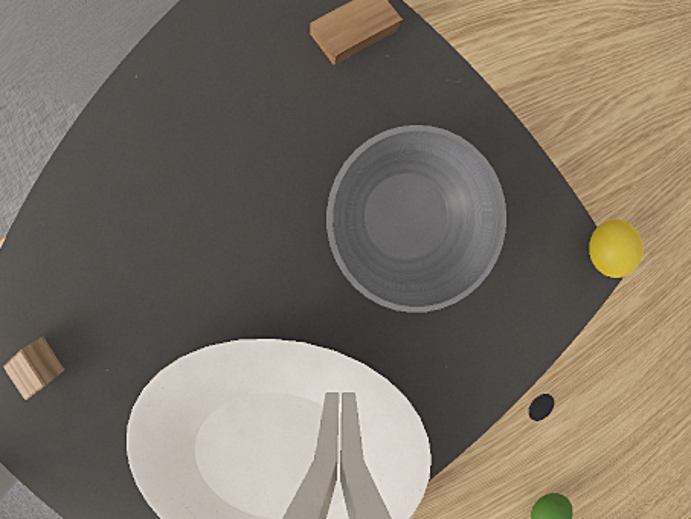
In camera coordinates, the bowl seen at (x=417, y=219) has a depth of 220 mm.
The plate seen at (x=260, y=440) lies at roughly 235 mm from the camera.
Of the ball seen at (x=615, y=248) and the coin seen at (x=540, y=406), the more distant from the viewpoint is the coin.
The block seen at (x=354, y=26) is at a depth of 187 mm.
